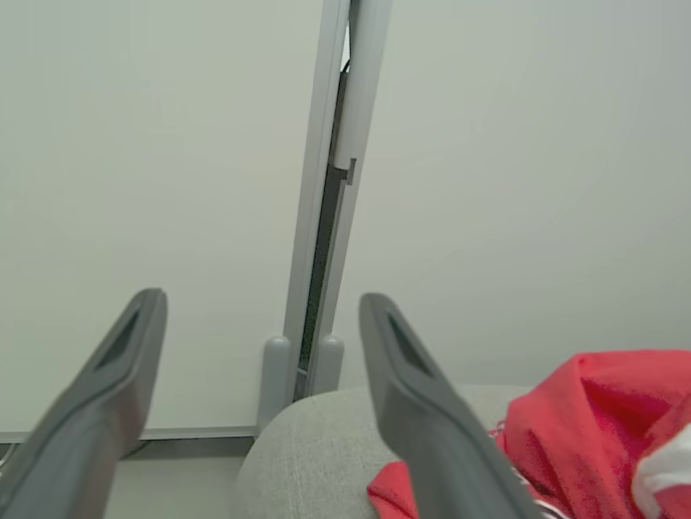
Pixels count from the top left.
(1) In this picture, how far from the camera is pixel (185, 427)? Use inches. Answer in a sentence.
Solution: Pixel (185, 427) lies at roughly 28.3 inches from the camera.
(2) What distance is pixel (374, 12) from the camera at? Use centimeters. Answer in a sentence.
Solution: Measured from the camera, pixel (374, 12) is 57.9 centimeters away.
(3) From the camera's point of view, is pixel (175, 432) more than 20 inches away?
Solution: Yes
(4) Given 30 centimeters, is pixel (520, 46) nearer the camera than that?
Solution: No
